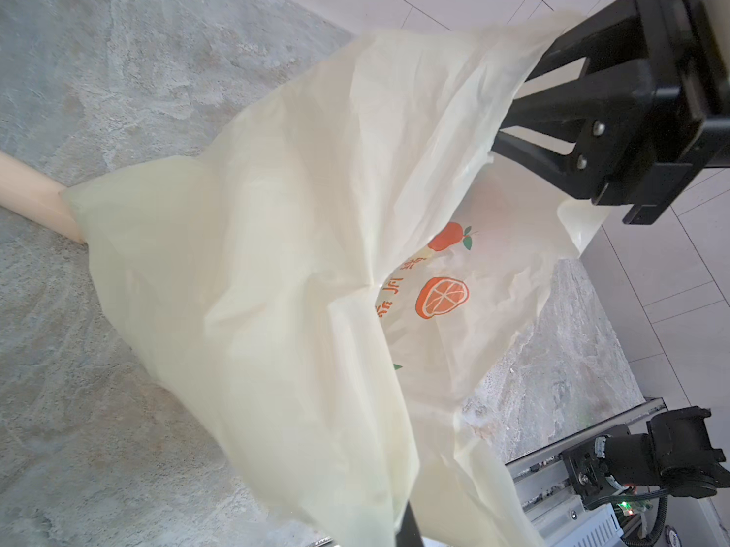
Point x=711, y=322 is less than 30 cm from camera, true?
nope

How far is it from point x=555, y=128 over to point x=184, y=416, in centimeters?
~30.9 cm

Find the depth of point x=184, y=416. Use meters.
~0.251 m

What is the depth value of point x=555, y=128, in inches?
~7.2 in

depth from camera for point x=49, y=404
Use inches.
~8.6 in

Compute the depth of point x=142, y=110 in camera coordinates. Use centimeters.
~33.4 cm

